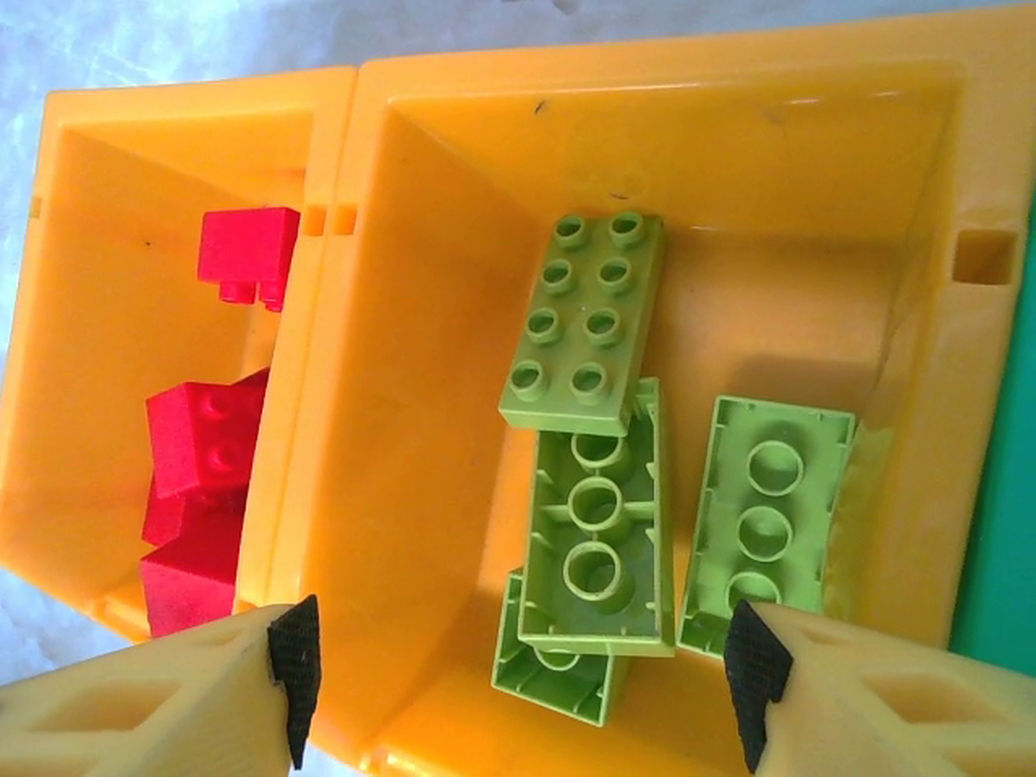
I'm wondering whether the green brick @ (573, 373) is less wide than 10 mm.
Answer:
Nope
Depth estimate for the red lego @ (246, 243), please. Measure in millimeters. Just the number.
Answer:
167
How far is the long lime green lego @ (599, 559) from me, looking through this camera in millimeters? Just the number.
Answer:
150
